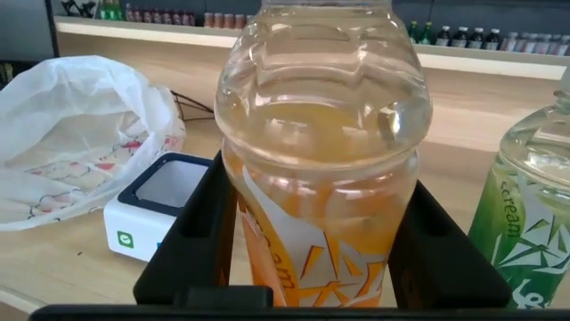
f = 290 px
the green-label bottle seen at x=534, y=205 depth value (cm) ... 15.9
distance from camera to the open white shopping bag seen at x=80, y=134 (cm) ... 53.8
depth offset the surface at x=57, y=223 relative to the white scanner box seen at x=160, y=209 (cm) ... 5.5
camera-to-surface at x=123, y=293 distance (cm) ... 26.5
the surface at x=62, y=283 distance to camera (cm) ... 27.1
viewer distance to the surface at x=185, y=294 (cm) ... 6.3
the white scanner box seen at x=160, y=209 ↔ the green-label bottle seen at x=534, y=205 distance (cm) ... 28.7
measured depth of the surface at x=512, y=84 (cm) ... 48.0
